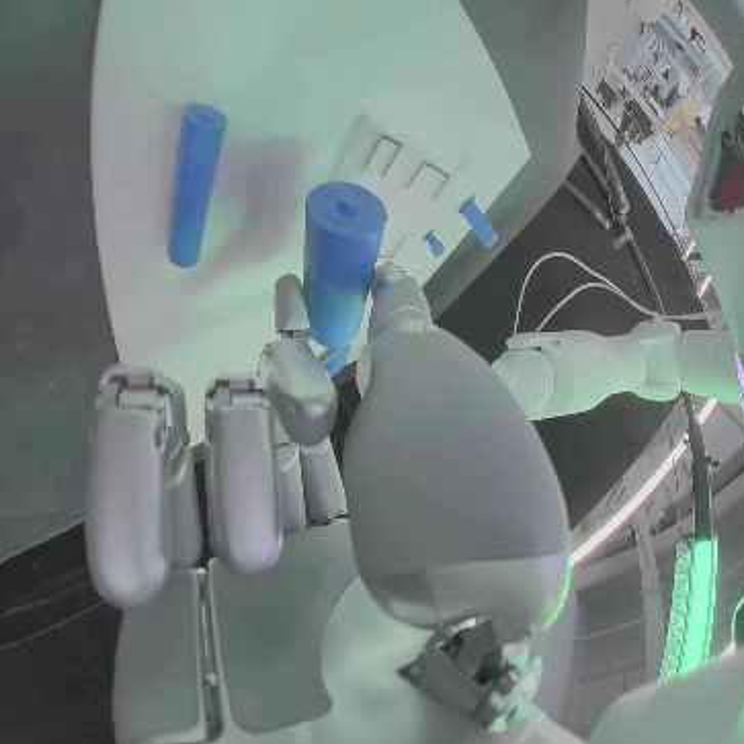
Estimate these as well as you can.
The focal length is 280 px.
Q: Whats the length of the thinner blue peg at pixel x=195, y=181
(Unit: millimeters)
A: about 50 millimeters
